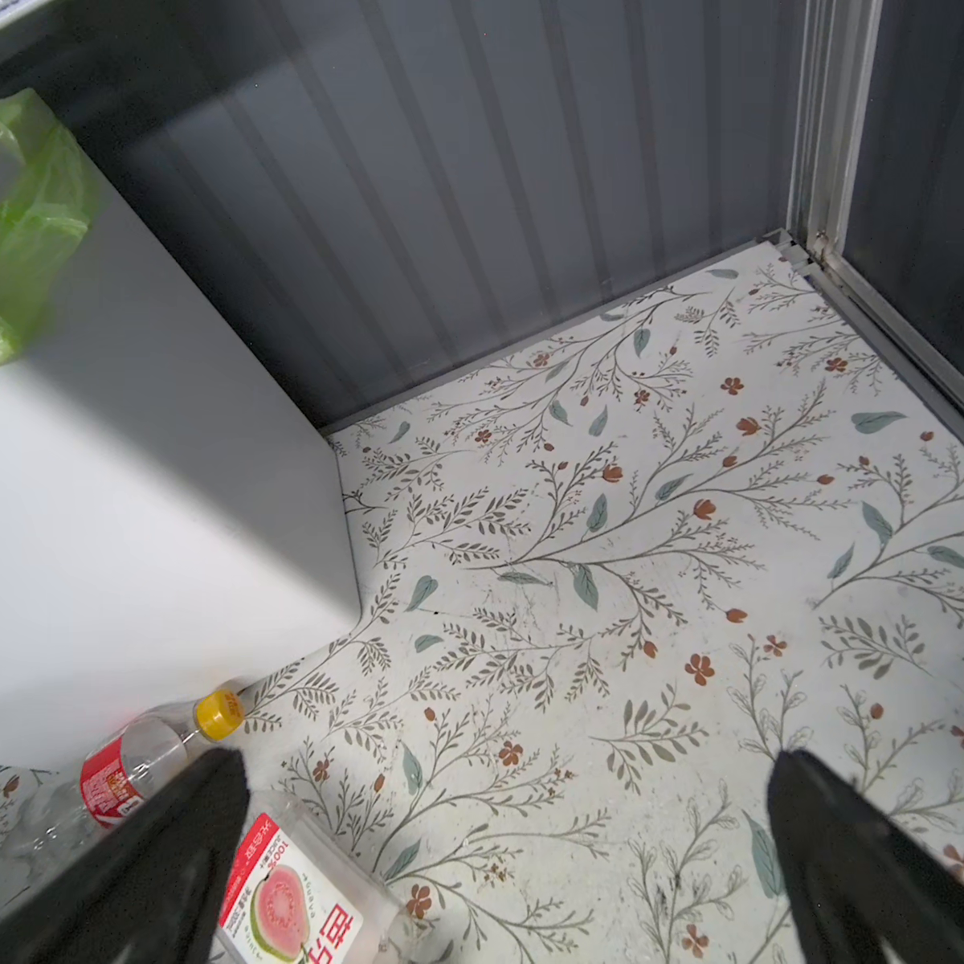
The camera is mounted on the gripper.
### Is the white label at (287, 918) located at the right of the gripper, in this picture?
no

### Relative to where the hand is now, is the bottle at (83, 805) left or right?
left

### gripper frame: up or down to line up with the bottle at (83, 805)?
down

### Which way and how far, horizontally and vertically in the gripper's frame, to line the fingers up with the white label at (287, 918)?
left 11.5 centimetres / down 24.3 centimetres

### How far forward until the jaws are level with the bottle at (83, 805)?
16.7 centimetres

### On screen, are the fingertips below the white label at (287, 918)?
no

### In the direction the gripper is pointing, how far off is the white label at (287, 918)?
9.6 centimetres

